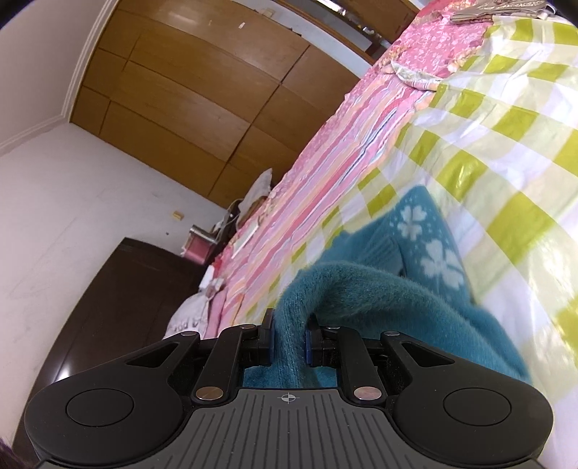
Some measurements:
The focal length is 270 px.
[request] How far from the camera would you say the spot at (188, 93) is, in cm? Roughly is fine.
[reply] 184 cm
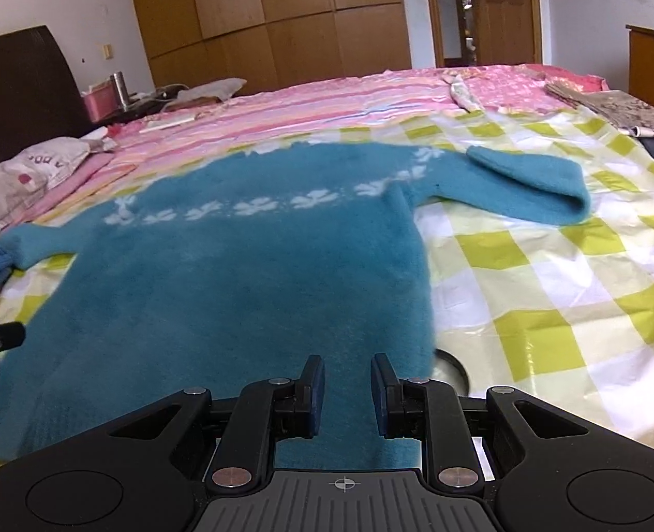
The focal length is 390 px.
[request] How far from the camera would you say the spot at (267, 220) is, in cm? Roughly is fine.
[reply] 41 cm
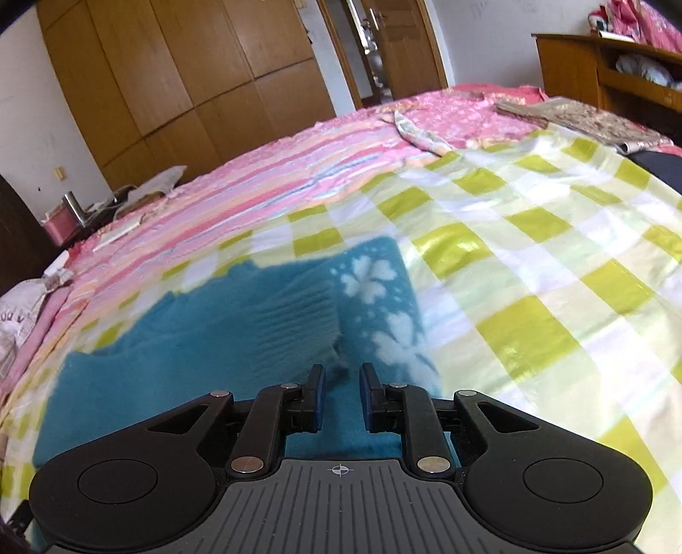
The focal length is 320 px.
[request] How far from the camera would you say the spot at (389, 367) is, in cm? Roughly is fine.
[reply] 17 cm
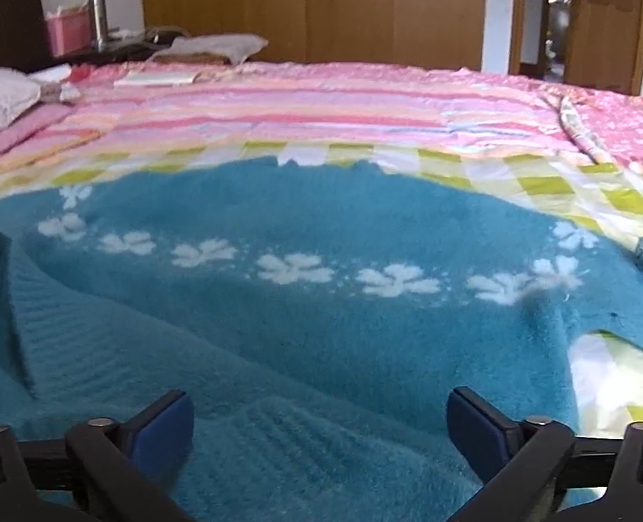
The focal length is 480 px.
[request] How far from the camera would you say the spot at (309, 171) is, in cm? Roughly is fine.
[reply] 47 cm
